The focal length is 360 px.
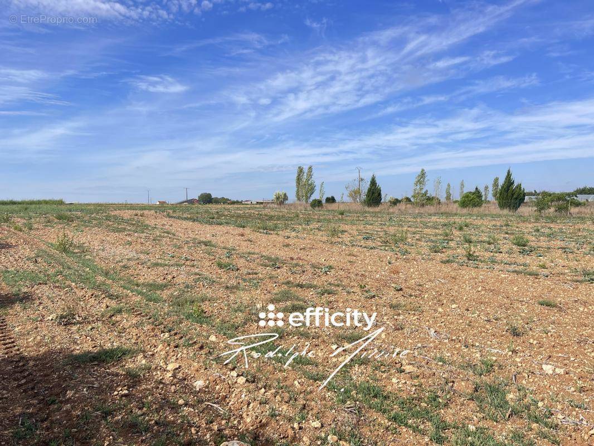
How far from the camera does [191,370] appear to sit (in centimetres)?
396

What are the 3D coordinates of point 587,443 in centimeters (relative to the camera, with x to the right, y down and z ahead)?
(227, 172, 282)

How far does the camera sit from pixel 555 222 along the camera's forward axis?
2152 cm

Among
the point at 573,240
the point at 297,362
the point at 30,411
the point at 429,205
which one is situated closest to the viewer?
the point at 30,411

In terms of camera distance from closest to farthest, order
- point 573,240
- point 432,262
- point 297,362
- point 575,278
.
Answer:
point 297,362
point 575,278
point 432,262
point 573,240

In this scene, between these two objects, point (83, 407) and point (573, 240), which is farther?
point (573, 240)

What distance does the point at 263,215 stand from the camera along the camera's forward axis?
28.5 metres

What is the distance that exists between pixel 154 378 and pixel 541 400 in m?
3.83

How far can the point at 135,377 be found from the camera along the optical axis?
3826 millimetres

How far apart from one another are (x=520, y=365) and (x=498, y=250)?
25.9ft

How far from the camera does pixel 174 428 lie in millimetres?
3039

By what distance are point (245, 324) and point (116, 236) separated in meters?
9.53

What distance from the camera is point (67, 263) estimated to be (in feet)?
28.9

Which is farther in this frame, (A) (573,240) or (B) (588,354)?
(A) (573,240)

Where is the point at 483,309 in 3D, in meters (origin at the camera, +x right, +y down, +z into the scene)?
(2.93, 1.35, 5.66)

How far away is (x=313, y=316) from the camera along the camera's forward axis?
5441 mm

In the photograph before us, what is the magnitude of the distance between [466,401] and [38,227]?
17648 mm

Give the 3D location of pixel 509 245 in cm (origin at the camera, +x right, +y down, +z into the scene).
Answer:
(718, 75, 1220)

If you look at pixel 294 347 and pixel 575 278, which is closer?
pixel 294 347

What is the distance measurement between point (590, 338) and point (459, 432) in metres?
2.99

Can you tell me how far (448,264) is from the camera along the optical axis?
29.6 feet

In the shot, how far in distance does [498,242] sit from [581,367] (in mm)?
9820

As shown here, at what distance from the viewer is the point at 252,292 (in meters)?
6.47
